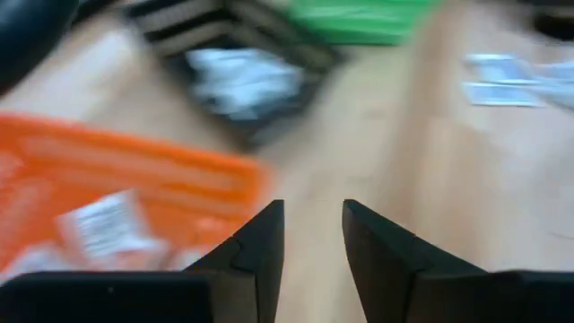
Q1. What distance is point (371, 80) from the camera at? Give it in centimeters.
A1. 28.7 cm

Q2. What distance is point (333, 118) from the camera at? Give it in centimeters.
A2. 25.3 cm

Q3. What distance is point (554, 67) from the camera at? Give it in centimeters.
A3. 32.8 cm

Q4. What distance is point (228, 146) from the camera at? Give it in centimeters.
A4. 22.5 cm

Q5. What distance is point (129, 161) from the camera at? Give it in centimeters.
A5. 16.6 cm

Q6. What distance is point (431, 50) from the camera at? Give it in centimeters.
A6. 32.6 cm

